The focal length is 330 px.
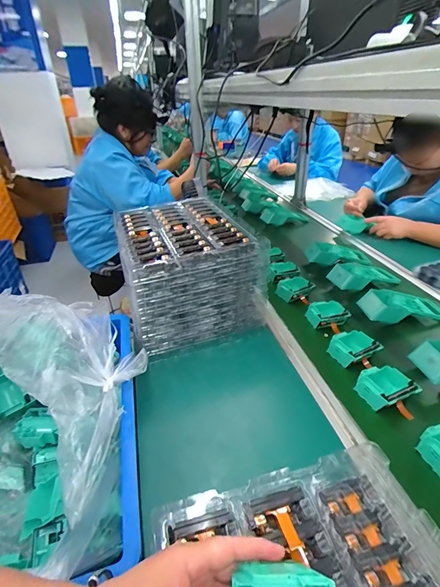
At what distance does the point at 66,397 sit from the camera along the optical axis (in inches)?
19.69

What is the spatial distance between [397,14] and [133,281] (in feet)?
2.394

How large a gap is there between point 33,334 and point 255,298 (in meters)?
0.426

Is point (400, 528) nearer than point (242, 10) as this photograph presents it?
Yes

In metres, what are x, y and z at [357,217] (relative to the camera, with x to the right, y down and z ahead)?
(0.510, -0.283, 1.225)

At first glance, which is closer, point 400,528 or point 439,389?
point 400,528

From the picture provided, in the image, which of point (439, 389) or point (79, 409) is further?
point (439, 389)

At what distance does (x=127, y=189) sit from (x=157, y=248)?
0.850m

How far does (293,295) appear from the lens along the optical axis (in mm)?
826

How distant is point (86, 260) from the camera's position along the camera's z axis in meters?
1.566

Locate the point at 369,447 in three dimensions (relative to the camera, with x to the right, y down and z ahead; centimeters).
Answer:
(18.3, 18.9, 40.3)

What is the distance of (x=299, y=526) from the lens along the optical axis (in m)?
0.337

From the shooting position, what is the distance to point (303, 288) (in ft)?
2.715

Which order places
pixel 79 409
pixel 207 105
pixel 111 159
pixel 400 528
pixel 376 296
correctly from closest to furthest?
pixel 400 528, pixel 79 409, pixel 376 296, pixel 207 105, pixel 111 159

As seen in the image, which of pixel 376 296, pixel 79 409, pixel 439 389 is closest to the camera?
pixel 79 409

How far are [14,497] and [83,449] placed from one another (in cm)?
17.3

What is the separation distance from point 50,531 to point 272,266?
742mm

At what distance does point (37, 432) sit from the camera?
543 millimetres

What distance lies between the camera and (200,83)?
1218mm

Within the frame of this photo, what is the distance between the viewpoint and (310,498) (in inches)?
14.16

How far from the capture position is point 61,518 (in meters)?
0.416

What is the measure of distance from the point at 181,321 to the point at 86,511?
352mm

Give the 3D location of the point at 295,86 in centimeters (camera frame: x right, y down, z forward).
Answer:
(13.0, -35.8, 56.9)
